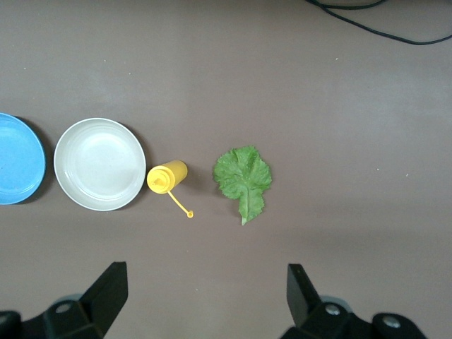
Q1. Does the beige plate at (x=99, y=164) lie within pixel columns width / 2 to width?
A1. no

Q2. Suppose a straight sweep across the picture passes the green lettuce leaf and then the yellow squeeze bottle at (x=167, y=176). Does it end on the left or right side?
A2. left

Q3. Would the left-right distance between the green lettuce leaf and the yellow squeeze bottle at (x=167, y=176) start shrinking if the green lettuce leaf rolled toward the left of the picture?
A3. yes

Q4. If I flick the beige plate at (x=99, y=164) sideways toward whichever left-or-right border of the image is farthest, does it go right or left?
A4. right

